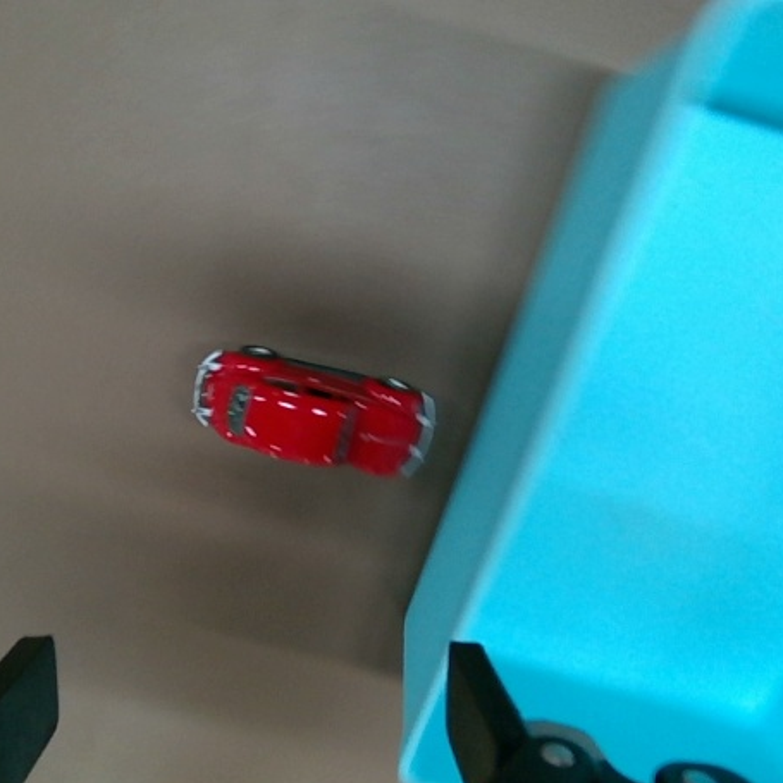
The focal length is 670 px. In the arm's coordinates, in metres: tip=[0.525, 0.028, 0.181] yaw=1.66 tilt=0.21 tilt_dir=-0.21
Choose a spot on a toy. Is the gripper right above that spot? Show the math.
Toy: at (288, 408)
Where the gripper would land: (294, 448)
Offset right in the image ≈ -0.002 m
Offset up in the image ≈ 0.018 m
Image right, in the arm's axes = (cos(yaw), sin(yaw)) = (cos(1.66), sin(1.66)) = (-0.089, 0.996)
Image up, in the arm's axes = (-sin(yaw), cos(yaw)) = (-0.996, -0.089)
Move = offset right · image right + offset up · image up = -0.002 · (-0.089, 0.996) + 0.018 · (-0.996, -0.089) = (-0.018, -0.004) m
Goal = tip + move = (0.525, 0.028) + (-0.018, -0.004) = (0.507, 0.024) m
Distance to move = √((-0.018)² + (-0.004)²) = 0.018 m
Lined up (within 0.02 m)? 0.018 < 0.02, so yes
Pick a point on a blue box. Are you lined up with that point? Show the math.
Blue box: at (639, 549)
Where the gripper would land: (294, 448)
Offset right in the image ≈ 0.181 m
Offset up in the image ≈ -0.072 m
Image right, in the arm's axes = (cos(yaw), sin(yaw)) = (cos(1.66), sin(1.66)) = (-0.089, 0.996)
Image up, in the arm's axes = (-sin(yaw), cos(yaw)) = (-0.996, -0.089)
Move = offset right · image right + offset up · image up = 0.181 · (-0.089, 0.996) + (-0.072) · (-0.996, -0.089) = (0.056, 0.187) m
Goal = tip + move = (0.525, 0.028) + (0.056, 0.187) = (0.581, 0.215) m
Distance to move = √(0.056² + 0.187²) = 0.195 m
Lined up (within 0.02 m)? 0.195 ≥ 0.02, so no
